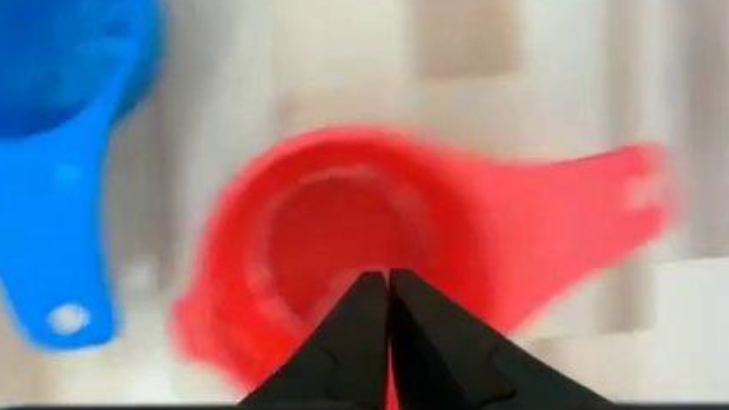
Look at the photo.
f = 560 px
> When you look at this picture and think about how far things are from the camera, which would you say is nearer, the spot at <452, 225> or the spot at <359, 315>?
spot at <359, 315>
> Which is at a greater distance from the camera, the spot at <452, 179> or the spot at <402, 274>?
spot at <452, 179>
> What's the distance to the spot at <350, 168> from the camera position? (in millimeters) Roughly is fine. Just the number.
172
